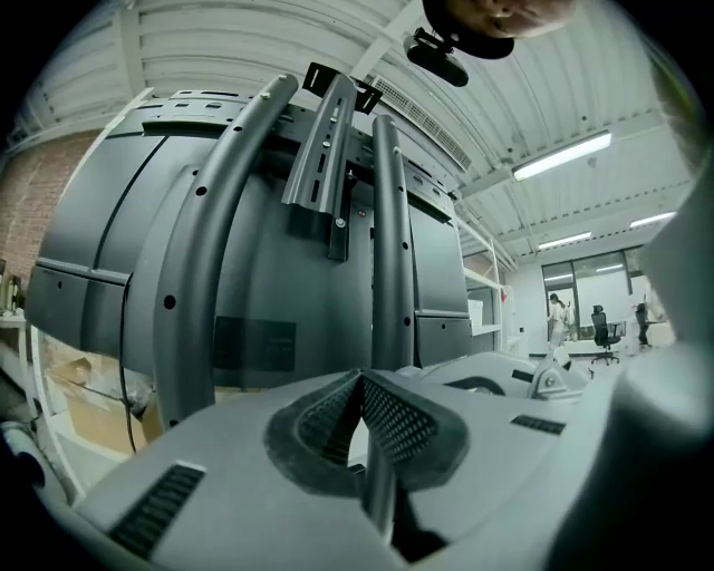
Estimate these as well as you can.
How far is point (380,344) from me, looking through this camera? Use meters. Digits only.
0.166
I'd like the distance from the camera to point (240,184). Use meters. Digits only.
0.130
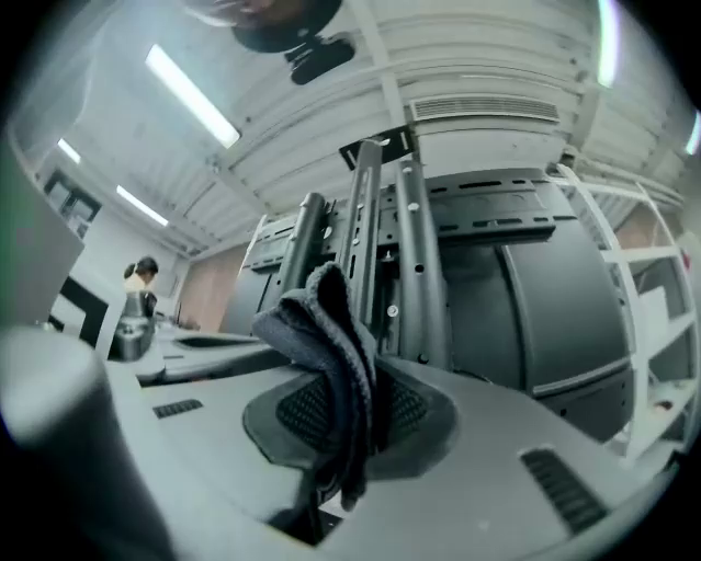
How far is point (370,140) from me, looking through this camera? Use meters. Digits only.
0.417
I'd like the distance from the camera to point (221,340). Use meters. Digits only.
0.129
